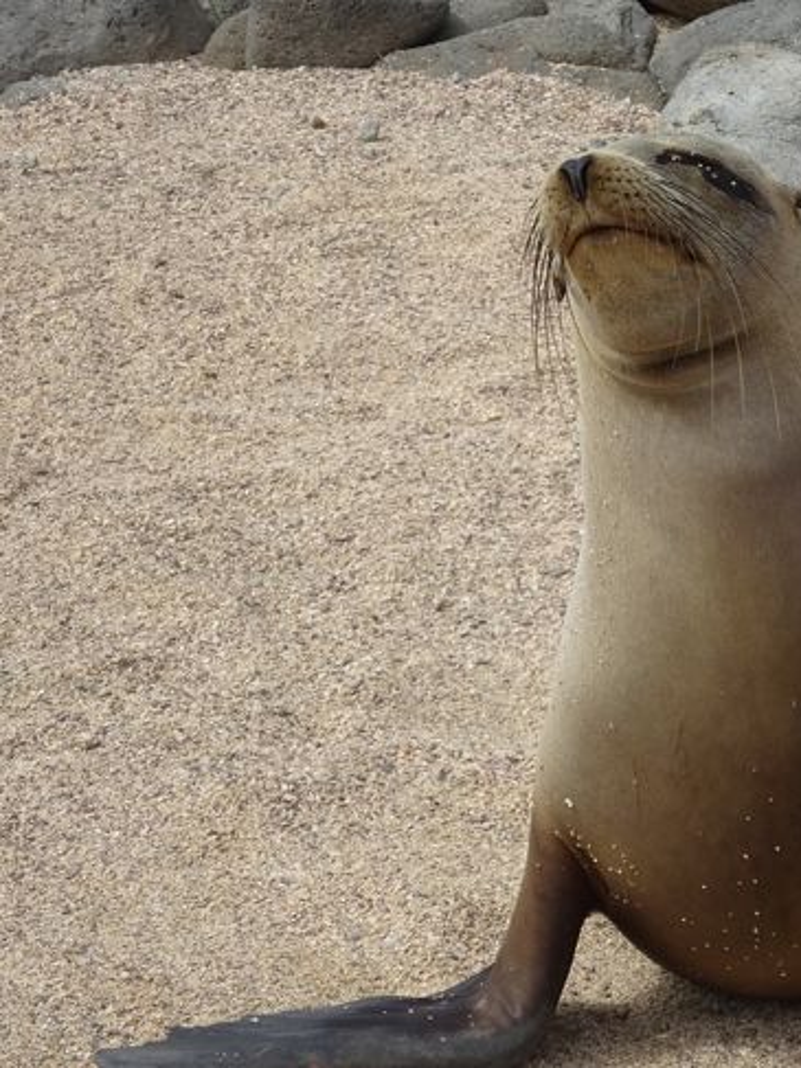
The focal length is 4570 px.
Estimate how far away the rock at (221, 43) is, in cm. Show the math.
Endpoints: (240, 10), (240, 70)
Physical span ~ 26.3 cm
Span in the image = 70 - 10 = 60 px
Distance = focal length * physical span / span in the image = 4570 * 26.3 / 60 = 2003.2 cm
